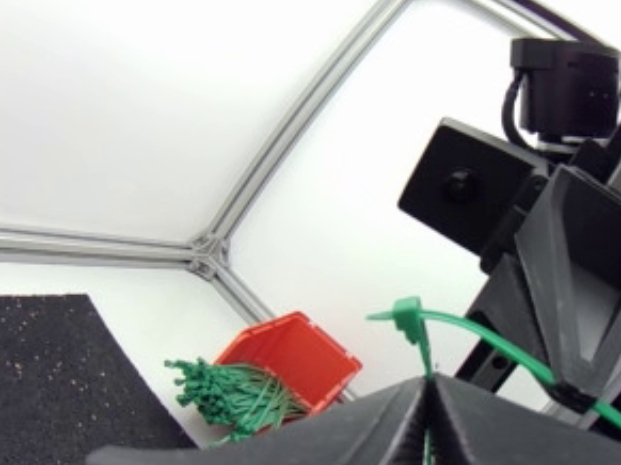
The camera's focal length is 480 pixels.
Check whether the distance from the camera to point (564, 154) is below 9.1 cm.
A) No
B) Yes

A

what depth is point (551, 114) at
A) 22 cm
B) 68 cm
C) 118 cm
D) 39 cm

A

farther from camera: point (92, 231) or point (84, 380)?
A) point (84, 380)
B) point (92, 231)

B

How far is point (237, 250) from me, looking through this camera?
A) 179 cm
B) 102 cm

B

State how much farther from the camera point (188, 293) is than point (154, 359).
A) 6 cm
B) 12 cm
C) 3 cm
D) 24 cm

D

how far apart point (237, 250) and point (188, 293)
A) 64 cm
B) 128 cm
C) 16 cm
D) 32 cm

C

